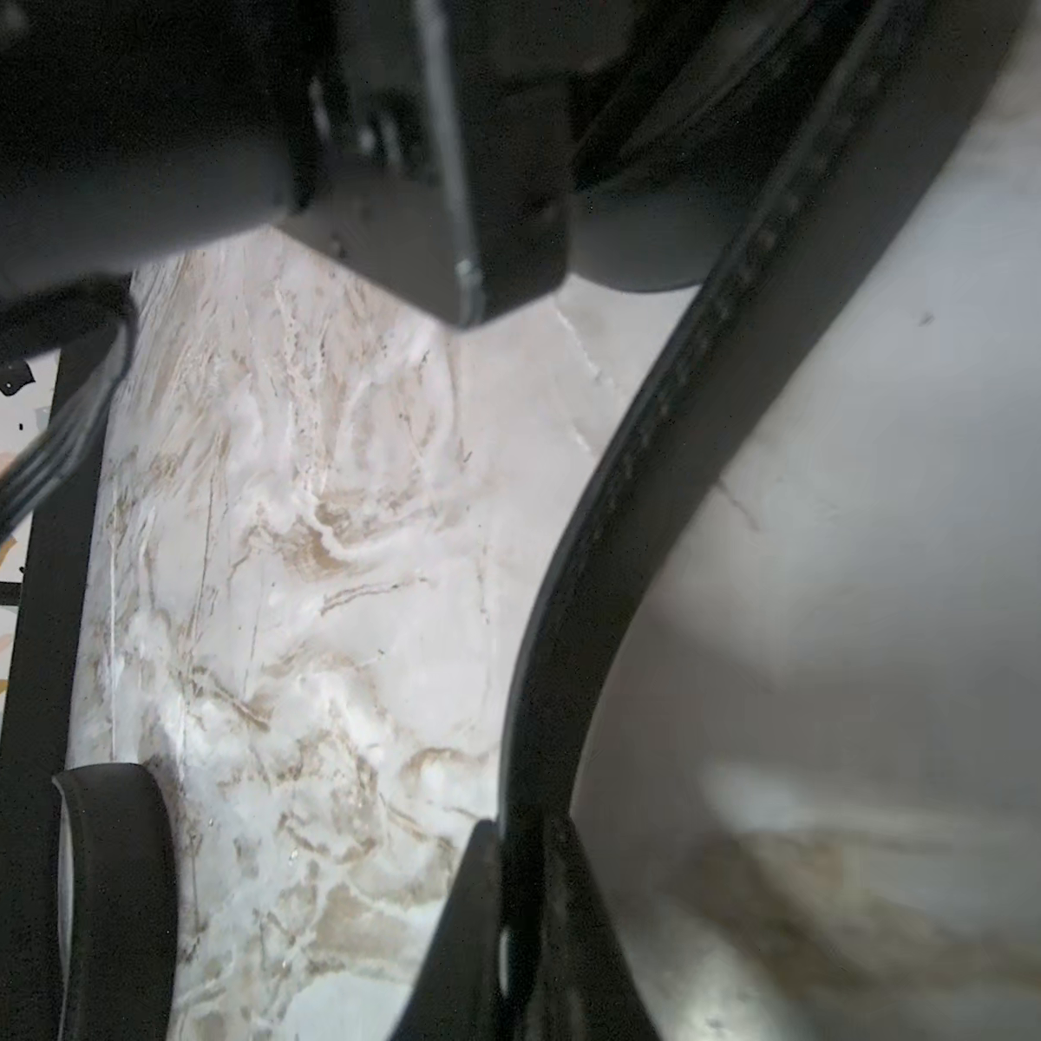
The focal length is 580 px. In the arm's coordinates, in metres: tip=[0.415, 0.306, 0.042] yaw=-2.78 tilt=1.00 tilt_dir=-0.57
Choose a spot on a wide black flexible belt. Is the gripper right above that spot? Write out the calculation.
Wide black flexible belt: pixel (522, 970)
Where the gripper would land: (604, 829)
Offset right in the picture: about 0.007 m, ignoring height (the point only appears left of the landing spot because of the viewpoint)
Offset up in the picture: about -0.011 m
Picture right, in the arm's axes = (cos(yaw), sin(yaw)) = (cos(-2.78), sin(-2.78)) = (-0.935, -0.354)
Picture up, in the arm's axes = (-sin(yaw), cos(yaw)) = (0.354, -0.935)
Move = offset right * picture right + offset up * picture up = 0.007 * (-0.935, -0.354) + (-0.011) * (0.354, -0.935) = (-0.010, 0.008) m
New position = tip + move = (0.415, 0.306) + (-0.010, 0.008) = (0.405, 0.314) m
Length of the move = sqrt((-0.010)^2 + 0.008^2) = 0.013 m
Lined up (within 0.02 m)? 0.013 < 0.02, so yes
